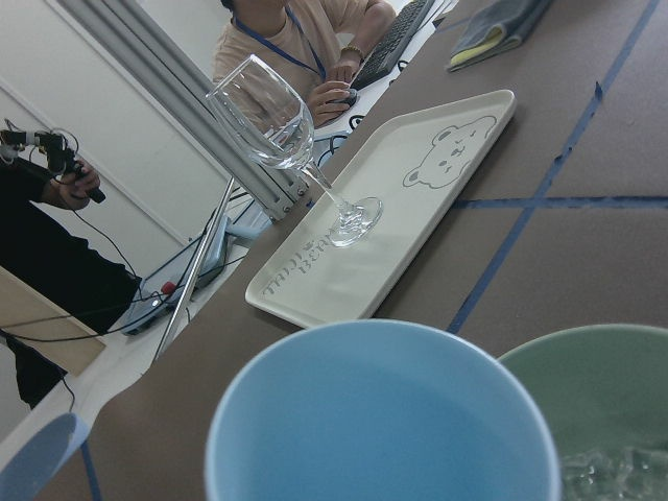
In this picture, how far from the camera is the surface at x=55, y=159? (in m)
Its depth is about 1.107 m.
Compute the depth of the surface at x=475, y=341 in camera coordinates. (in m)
About 0.314 m.
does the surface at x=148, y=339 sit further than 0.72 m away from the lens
yes
